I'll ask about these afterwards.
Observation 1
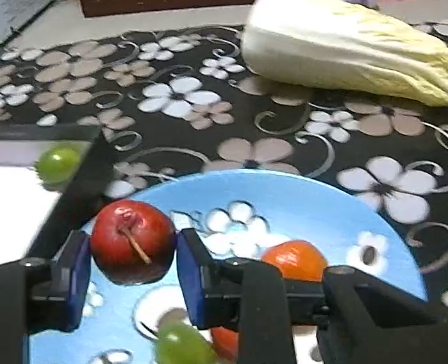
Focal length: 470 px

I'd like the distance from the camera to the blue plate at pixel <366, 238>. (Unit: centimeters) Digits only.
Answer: 26.4
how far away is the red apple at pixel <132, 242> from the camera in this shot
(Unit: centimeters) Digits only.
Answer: 13.3
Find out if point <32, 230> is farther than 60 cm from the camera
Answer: no
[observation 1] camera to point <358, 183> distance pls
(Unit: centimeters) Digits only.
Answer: 33.7
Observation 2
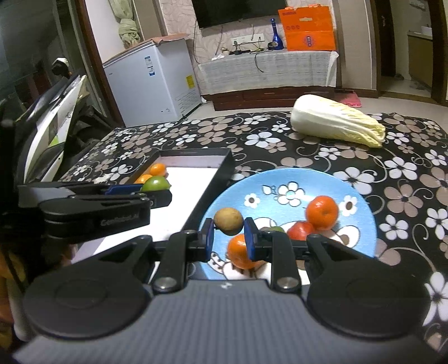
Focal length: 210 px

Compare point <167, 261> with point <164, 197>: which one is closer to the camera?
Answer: point <167, 261>
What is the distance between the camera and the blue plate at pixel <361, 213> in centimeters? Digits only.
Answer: 20.9
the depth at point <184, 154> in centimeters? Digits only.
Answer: 40.8
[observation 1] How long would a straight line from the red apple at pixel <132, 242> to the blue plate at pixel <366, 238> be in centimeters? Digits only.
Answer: 17.0
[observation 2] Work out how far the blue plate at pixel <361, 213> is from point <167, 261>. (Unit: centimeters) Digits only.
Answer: 23.0
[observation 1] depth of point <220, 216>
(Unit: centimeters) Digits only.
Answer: 30.7
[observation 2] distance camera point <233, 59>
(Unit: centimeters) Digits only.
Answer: 161.1
